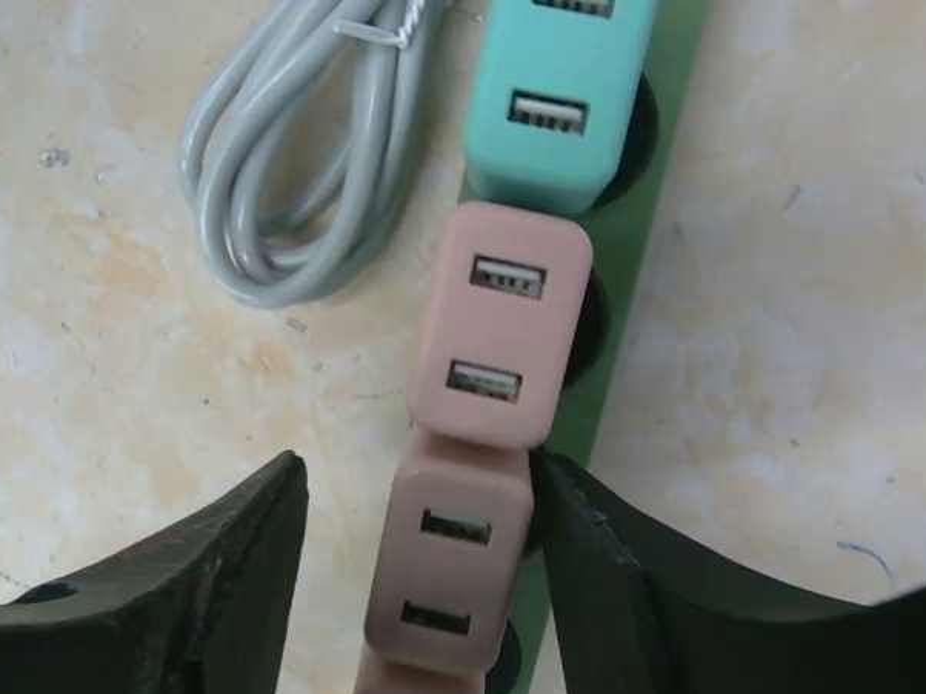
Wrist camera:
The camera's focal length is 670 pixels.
Along the gripper's pointing direction, the teal plug at (563, 54) lies ahead of the fingertips by 25 mm.
The side offset from the fingertips to the teal plug at (563, 54) works out to 23 mm to the right.
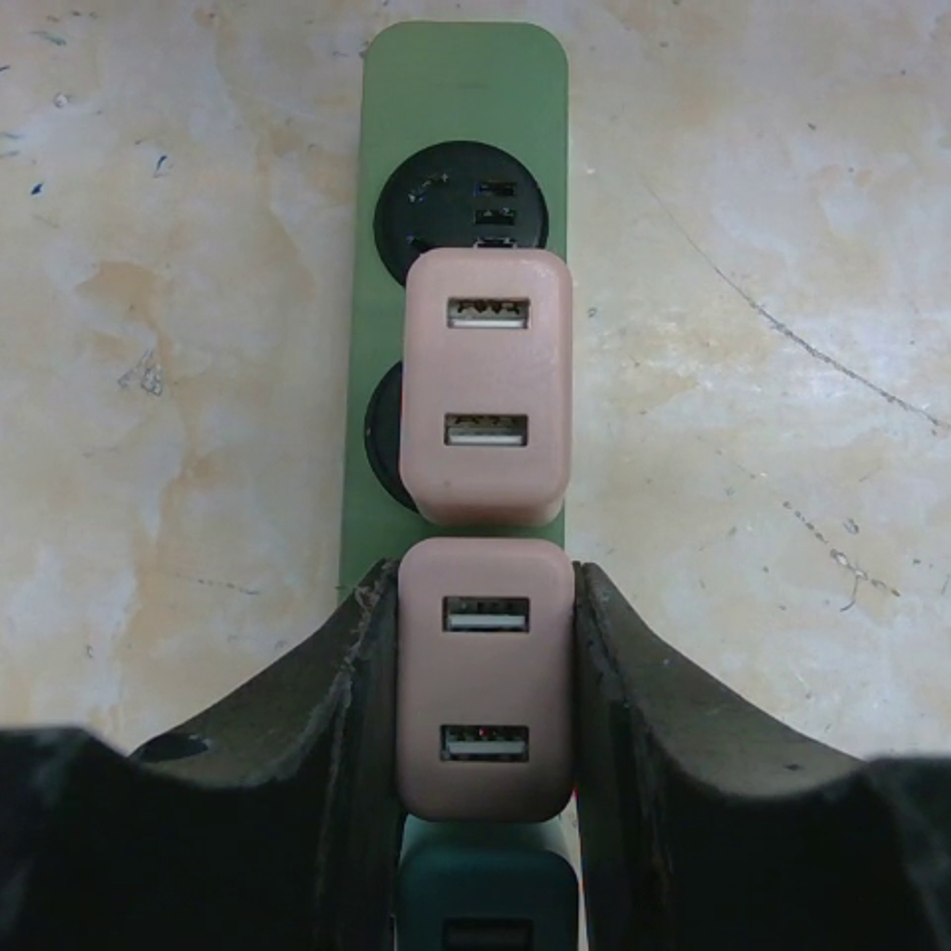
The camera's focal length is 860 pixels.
Along the gripper's pointing direction, the green socket strip at (466, 80) lies ahead of the fingertips by 106 mm.
The side offset from the fingertips to the green socket strip at (466, 80) works out to 5 mm to the left.
